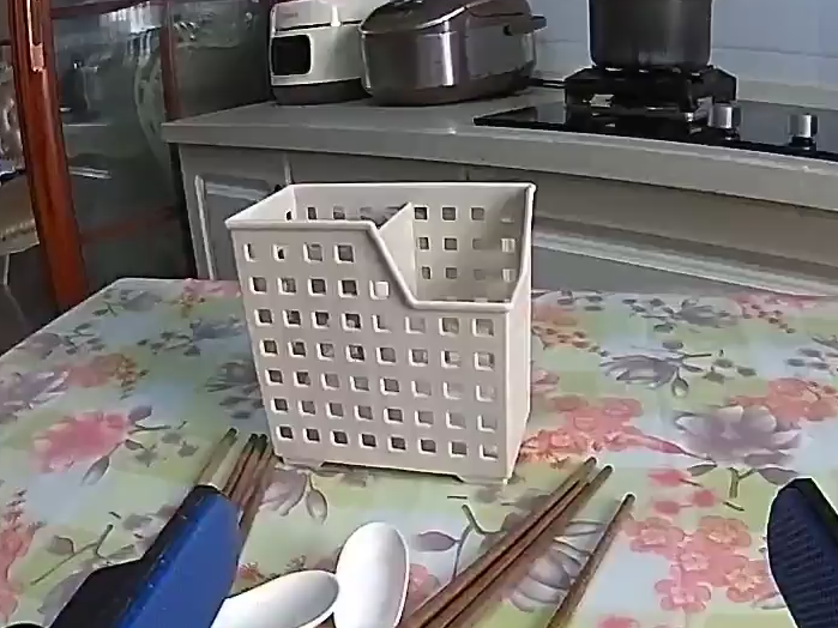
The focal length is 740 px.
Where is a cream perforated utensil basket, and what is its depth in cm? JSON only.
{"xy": [390, 312], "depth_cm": 36.3}
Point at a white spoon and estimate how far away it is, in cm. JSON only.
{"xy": [369, 566], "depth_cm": 31.0}
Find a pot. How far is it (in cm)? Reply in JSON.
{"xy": [650, 14], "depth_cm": 99.8}
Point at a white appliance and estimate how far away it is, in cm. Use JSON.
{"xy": [317, 30], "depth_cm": 138.6}
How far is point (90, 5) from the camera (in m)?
1.332
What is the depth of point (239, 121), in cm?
129.9
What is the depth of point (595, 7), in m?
1.056
